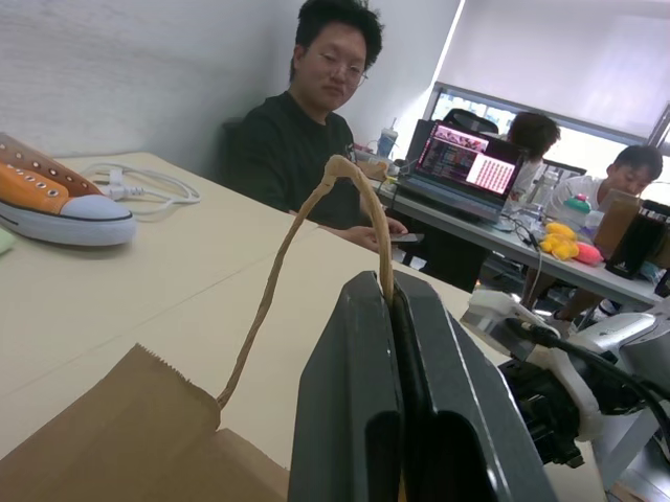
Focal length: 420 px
What's the camera depth reading for the spot at pixel x=522, y=230?
Its depth is about 124.6 cm.
is the spot at pixel x=57, y=243 further away than 66 cm from cam
(Y/N)
N
What depth would a depth sensor at the camera report for the spot at pixel x=617, y=352?
Looks like 28.8 cm.
The spot at pixel x=596, y=335 is it farther from camera than the spot at pixel x=353, y=83? (Y/N)
N
Work out how far the spot at pixel x=65, y=87 is from the camera's viewpoint.
Somewhere near 65.6 cm.
Depth of the spot at pixel x=175, y=176 from the viewer?
Roughly 75.2 cm.
How far is the spot at pixel x=175, y=176 from the spot at pixel x=57, y=243?
Roughly 34.2 cm in a straight line.
